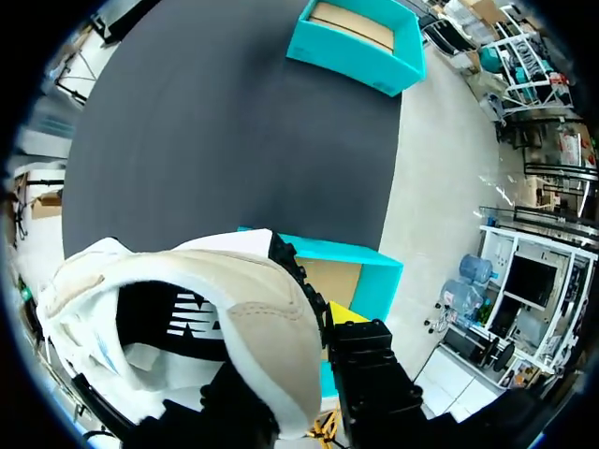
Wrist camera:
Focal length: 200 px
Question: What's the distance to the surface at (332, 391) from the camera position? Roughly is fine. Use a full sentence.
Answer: The surface at (332, 391) has a depth from the camera of 37 centimeters.

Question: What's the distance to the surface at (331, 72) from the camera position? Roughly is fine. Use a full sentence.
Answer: The surface at (331, 72) has a depth from the camera of 37 centimeters.

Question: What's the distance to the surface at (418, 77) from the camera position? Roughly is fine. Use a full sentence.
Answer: The surface at (418, 77) has a depth from the camera of 29 centimeters.

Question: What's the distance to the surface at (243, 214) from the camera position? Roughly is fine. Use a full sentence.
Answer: The surface at (243, 214) has a depth from the camera of 38 centimeters.

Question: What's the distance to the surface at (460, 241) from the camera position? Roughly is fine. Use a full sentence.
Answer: The surface at (460, 241) has a depth from the camera of 169 centimeters.

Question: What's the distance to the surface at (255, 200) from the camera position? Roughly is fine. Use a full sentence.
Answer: The surface at (255, 200) has a depth from the camera of 38 centimeters.

